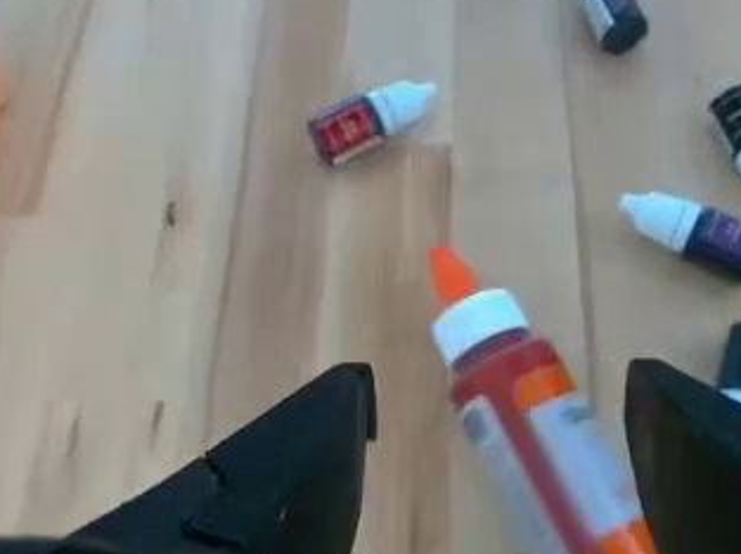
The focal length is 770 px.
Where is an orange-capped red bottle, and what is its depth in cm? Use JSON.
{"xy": [559, 474], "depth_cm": 19.9}
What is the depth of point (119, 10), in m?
0.324
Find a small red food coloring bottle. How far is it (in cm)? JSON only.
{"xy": [375, 114], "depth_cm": 27.3}
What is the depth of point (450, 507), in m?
0.228
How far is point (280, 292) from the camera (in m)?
0.262
